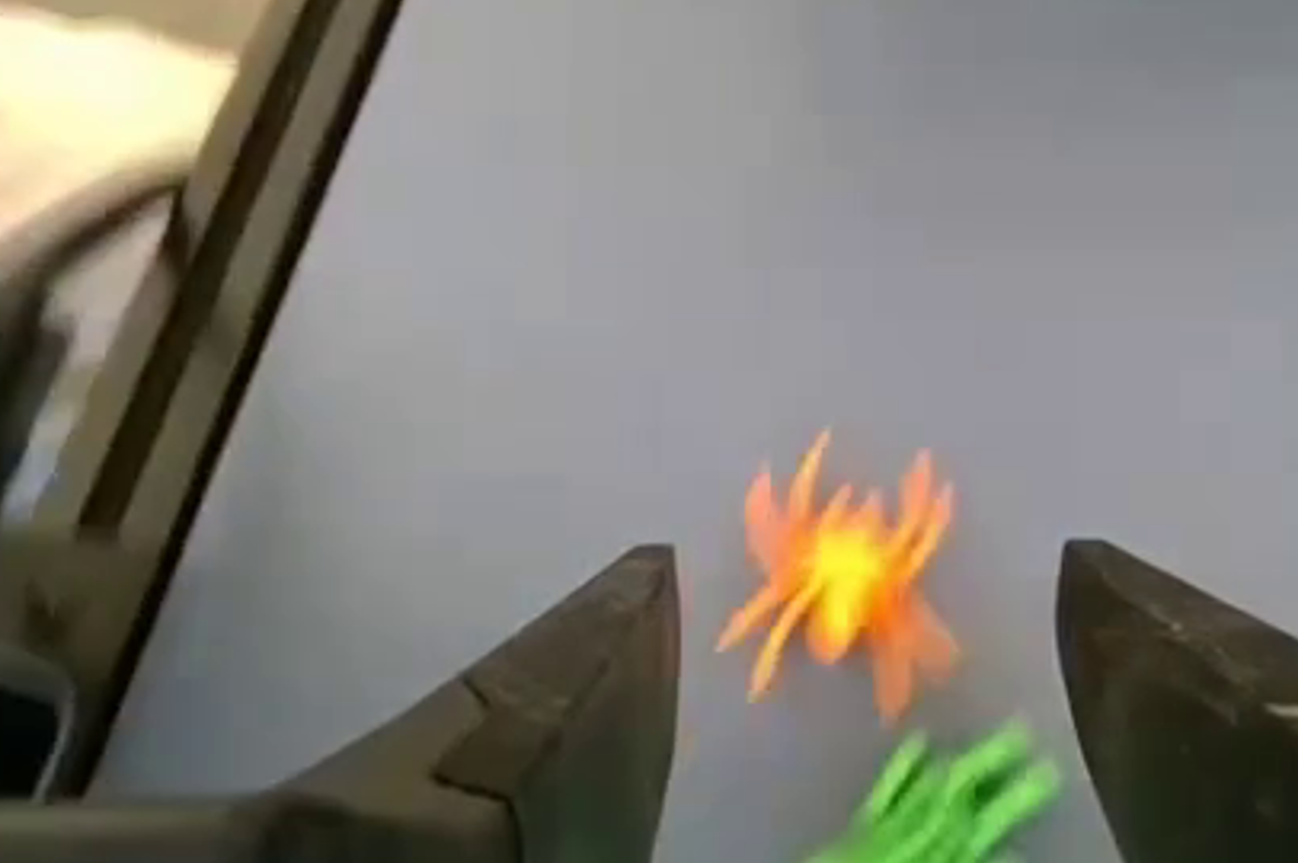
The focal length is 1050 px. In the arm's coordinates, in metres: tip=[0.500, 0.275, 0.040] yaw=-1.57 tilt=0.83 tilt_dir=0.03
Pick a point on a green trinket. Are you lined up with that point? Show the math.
Green trinket: pixel (922, 832)
Going straight down, the gripper lands at: (855, 676)
Gap right in the image ≈ 0.007 m
Gap up in the image ≈ -0.020 m
Image right, in the arm's axes = (cos(yaw), sin(yaw)) = (cos(-1.57), sin(-1.57)) = (0.001, -1.000)
Image up, in the arm's axes = (-sin(yaw), cos(yaw)) = (1.000, 0.001)
Move = gap right × image right + gap up × image up = 0.007 × (0.001, -1.000) + (-0.020) × (1.000, 0.001) = (-0.020, -0.007) m
Goal = tip + move = (0.500, 0.275) + (-0.020, -0.007) = (0.480, 0.268) m
Length of the move = √((-0.020)² + (-0.007)²) = 0.021 m
Lined up (within 0.02 m)? 0.021 ≥ 0.02, so no
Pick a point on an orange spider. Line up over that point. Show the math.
Orange spider: pixel (842, 580)
Going straight down, the gripper lands at: (855, 676)
Gap right in the image ≈ -0.001 m
Gap up in the image ≈ 0.011 m
Image right, in the arm's axes = (cos(yaw), sin(yaw)) = (cos(-1.57), sin(-1.57)) = (0.001, -1.000)
Image up, in the arm's axes = (-sin(yaw), cos(yaw)) = (1.000, 0.001)
Move = gap right × image right + gap up × image up = -0.001 × (0.001, -1.000) + 0.011 × (1.000, 0.001) = (0.011, 0.001) m
Goal = tip + move = (0.500, 0.275) + (0.011, 0.001) = (0.511, 0.276) m
Length of the move = √(0.011² + 0.001²) = 0.011 m
Lined up to begin with (within 0.02 m)? 0.011 < 0.02, so yes
